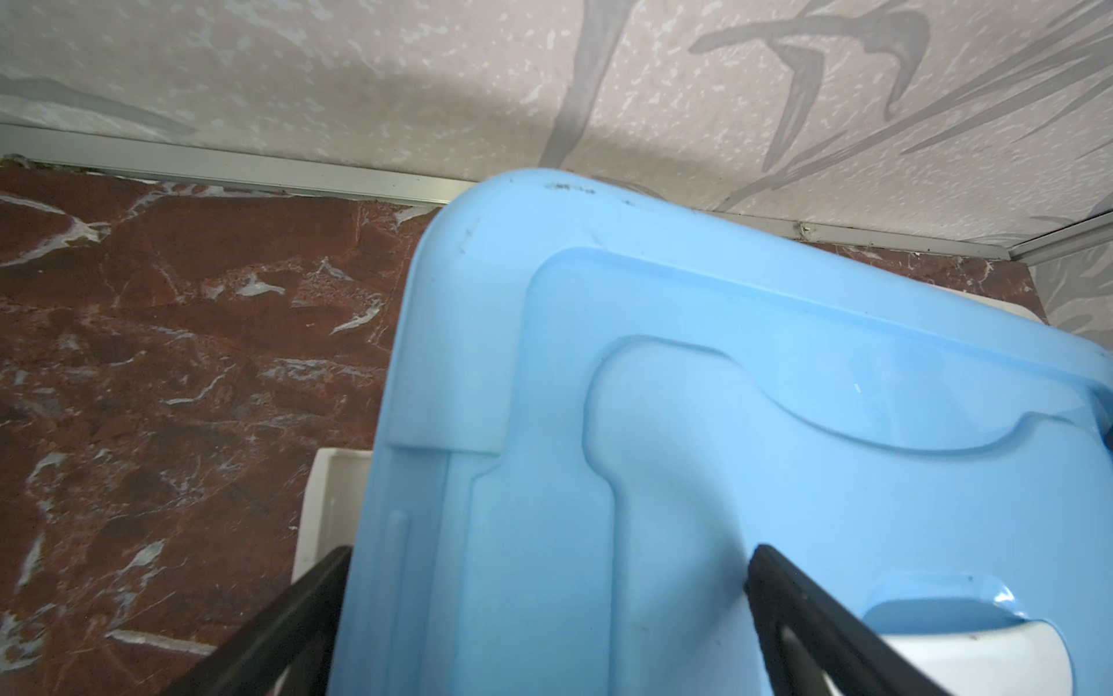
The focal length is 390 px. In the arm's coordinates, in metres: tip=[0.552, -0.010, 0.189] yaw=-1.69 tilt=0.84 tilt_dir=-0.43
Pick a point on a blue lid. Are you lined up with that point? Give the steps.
Blue lid: pixel (670, 390)
Spot straight below the gripper: (551, 572)
Gap right in the picture: about 0.030 m
Gap up in the picture: about 0.042 m
Picture right, in the arm's axes = (cos(yaw), sin(yaw)) = (cos(-1.69), sin(-1.69)) = (-0.119, -0.993)
Picture up, in the arm's axes = (-sin(yaw), cos(yaw)) = (0.993, -0.119)
Move = gap right * picture right + gap up * picture up = 0.030 * (-0.119, -0.993) + 0.042 * (0.993, -0.119) = (0.038, -0.035) m
Goal = tip + move = (0.552, -0.010) + (0.038, -0.035) = (0.590, -0.045) m
Length of the move = sqrt(0.038^2 + (-0.035)^2) = 0.052 m
Lined up (within 0.02 m)? 0.052 >= 0.02, so no
